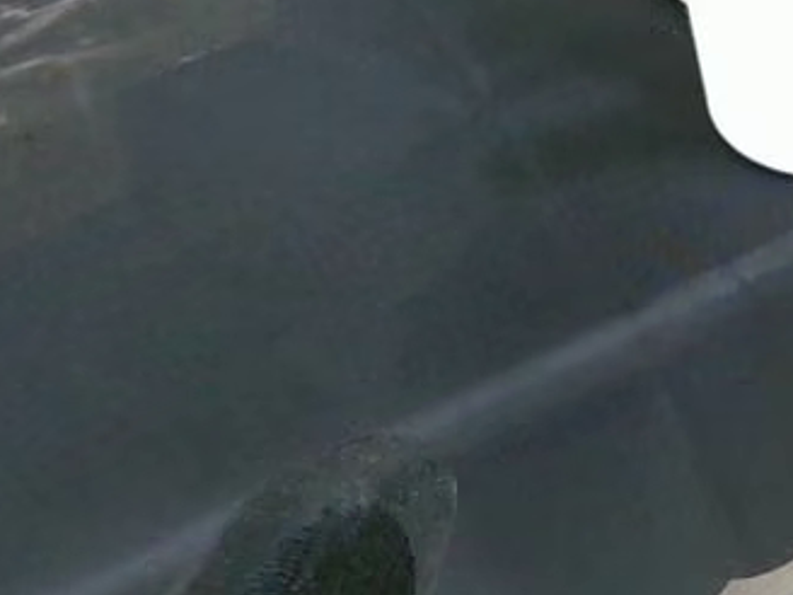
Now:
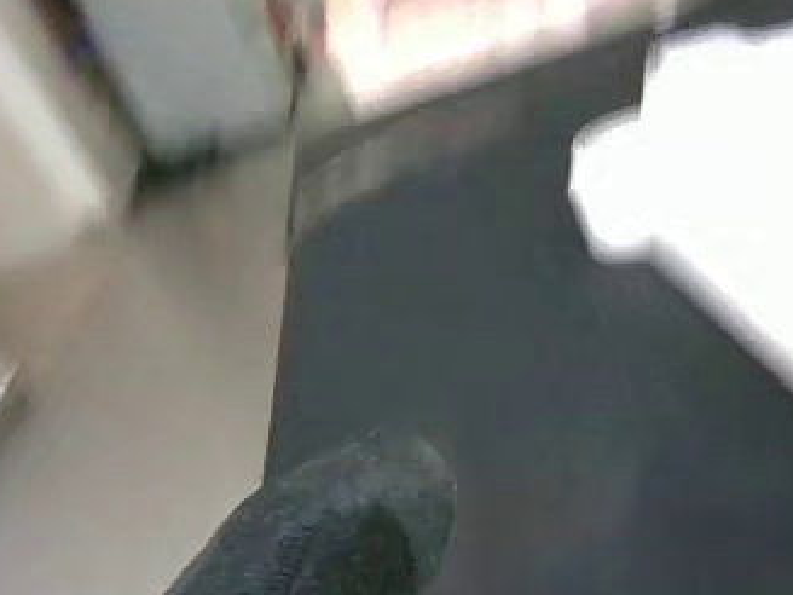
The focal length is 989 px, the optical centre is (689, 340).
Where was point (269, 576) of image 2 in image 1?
on the gripper
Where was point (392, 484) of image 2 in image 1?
on the gripper
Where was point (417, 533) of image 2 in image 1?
on the gripper
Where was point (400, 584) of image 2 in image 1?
on the gripper
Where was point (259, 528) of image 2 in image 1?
on the gripper
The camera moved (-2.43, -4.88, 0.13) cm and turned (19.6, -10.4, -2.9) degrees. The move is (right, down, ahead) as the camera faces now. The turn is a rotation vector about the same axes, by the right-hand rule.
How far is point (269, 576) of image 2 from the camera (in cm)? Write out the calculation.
Match in image 1: it moves with the camera, so can't triangulate
Estimated depth ≈ 6.8 cm
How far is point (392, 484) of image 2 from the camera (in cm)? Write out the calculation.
Match in image 1: it moves with the camera, so can't triangulate
Estimated depth ≈ 8.6 cm
